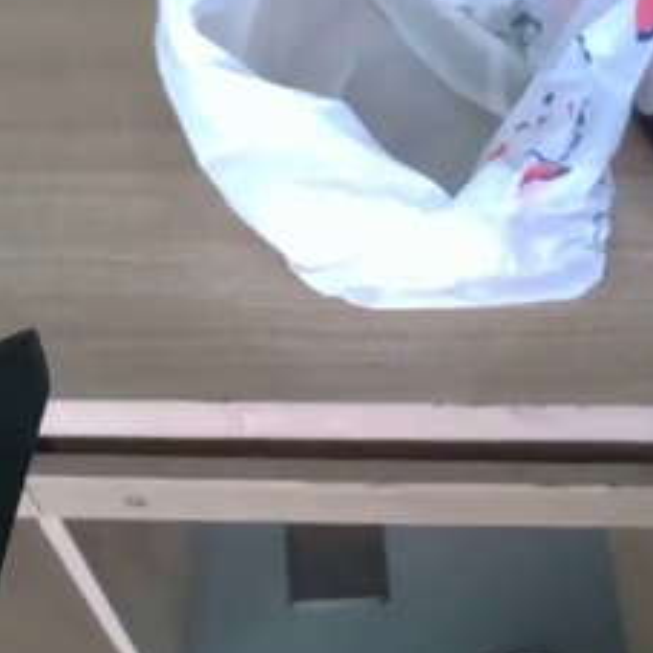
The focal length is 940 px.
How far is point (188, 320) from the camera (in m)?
0.42
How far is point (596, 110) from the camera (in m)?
0.41
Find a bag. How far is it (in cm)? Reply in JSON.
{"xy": [415, 7], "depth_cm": 52.4}
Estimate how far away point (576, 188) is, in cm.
40.3
